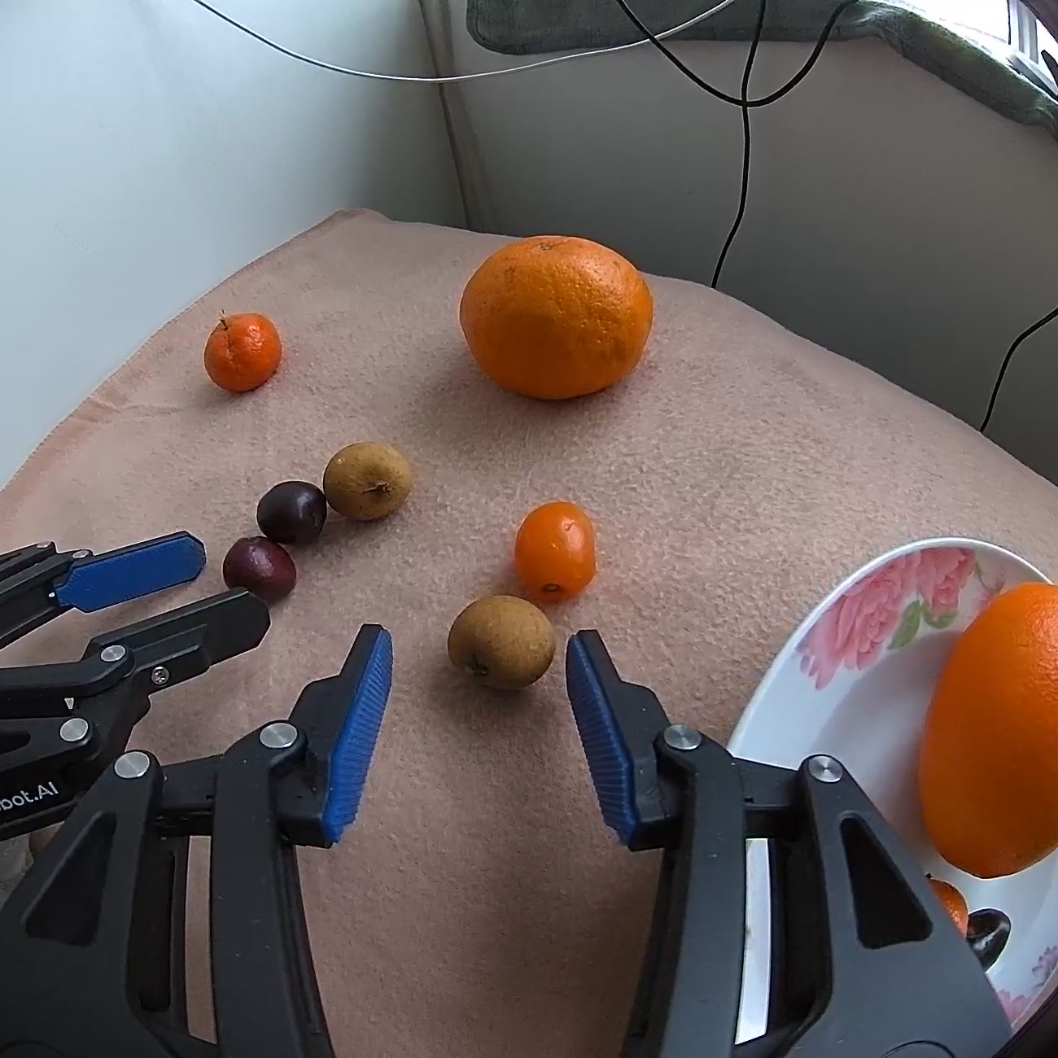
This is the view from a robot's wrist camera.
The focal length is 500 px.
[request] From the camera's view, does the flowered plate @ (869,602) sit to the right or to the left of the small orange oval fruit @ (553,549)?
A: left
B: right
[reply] B
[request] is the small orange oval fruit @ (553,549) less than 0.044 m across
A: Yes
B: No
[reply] A
